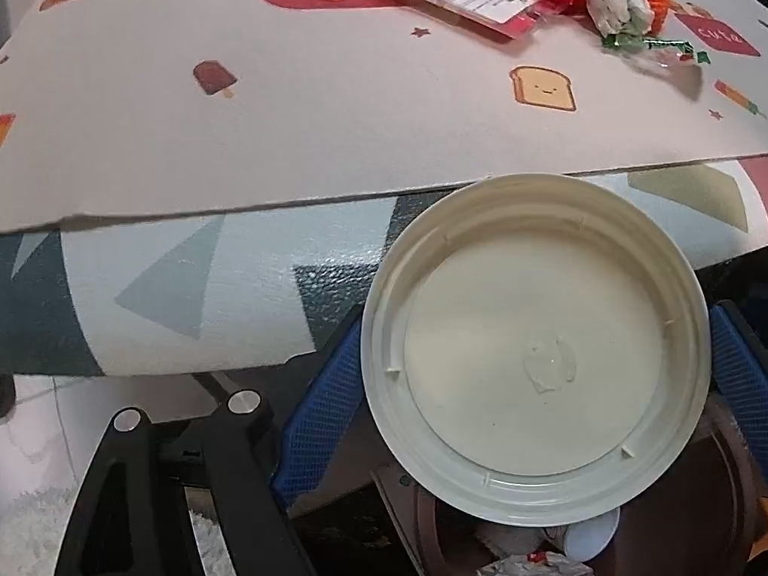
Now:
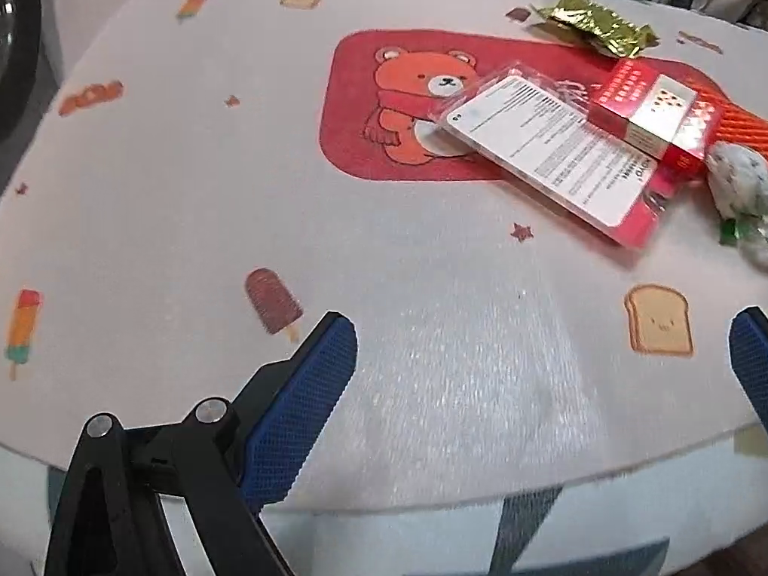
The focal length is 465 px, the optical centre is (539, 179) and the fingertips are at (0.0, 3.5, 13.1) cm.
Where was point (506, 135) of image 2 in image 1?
out of view
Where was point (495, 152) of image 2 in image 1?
out of view
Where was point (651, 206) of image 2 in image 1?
[534, 18]
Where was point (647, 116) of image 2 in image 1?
out of view
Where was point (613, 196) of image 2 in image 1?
[498, 9]
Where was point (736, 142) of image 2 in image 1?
out of view
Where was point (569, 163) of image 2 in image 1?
out of view
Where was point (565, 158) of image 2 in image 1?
out of view
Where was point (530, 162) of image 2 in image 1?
out of view
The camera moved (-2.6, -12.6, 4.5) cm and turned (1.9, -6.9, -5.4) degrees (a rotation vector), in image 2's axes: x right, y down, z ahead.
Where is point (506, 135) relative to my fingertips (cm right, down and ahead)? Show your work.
In image 1: out of view, so can't triangulate
Estimated depth ≈ 30.0 cm
Right of the camera = (x - centre x) · depth / focal length = (506 - 539) · 30.0 / 465 = -2.1 cm
Down from the camera = (y - centre y) · depth / focal length = (135 - 179) · 30.0 / 465 = -2.8 cm
Offset = (right, down, depth) - fingertips = (-2.1, -2.8, 30.0) - (0.0, 3.5, 13.1) = (-2.1, -6.3, 16.9) cm
Is that point where the fingertips would close? no
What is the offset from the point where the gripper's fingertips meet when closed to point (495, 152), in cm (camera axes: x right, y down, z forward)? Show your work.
In image 1: out of view, so can't triangulate
Estimated depth ≈ 28.5 cm
Right of the camera = (x - centre x) · depth / focal length = (495 - 539) · 28.5 / 465 = -2.7 cm
Down from the camera = (y - centre y) · depth / focal length = (152 - 179) · 28.5 / 465 = -1.7 cm
Offset = (right, down, depth) - fingertips = (-2.7, -1.7, 28.5) - (0.0, 3.5, 13.1) = (-2.7, -5.2, 15.4) cm
Is that point where the fingertips would close? no
